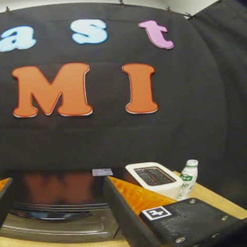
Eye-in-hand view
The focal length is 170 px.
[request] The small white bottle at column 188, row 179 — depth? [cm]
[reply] 45.3 centimetres or so.
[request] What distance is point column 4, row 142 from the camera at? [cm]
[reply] It's about 69.4 centimetres away.
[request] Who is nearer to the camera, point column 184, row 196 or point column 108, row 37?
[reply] Point column 184, row 196 is closer to the camera.
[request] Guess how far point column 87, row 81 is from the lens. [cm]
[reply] Looks like 76.9 centimetres.
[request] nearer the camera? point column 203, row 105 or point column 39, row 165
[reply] Point column 39, row 165 is the nearer one.
